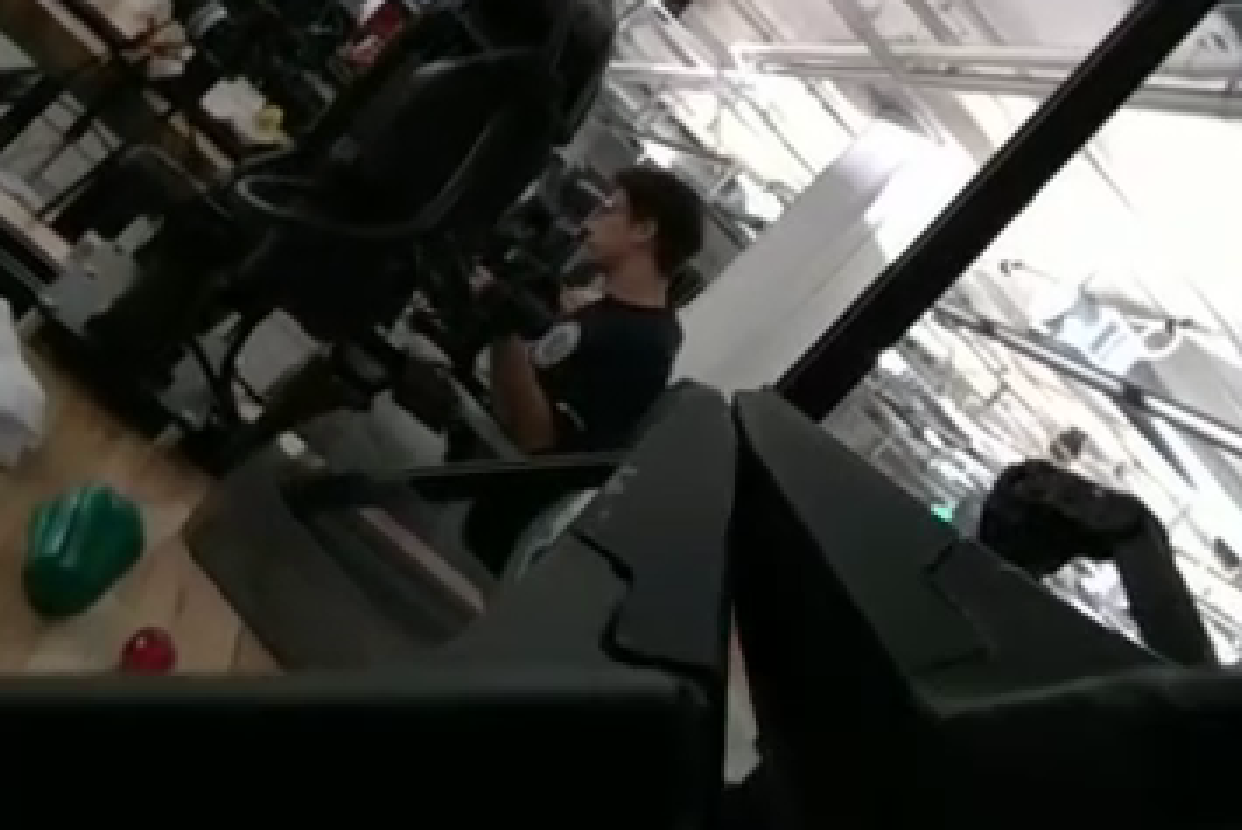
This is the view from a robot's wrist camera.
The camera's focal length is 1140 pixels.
Operator: The green pepper at column 89, row 534 — how wide is it in reality, in cm? Round it.
Robot: 6 cm.
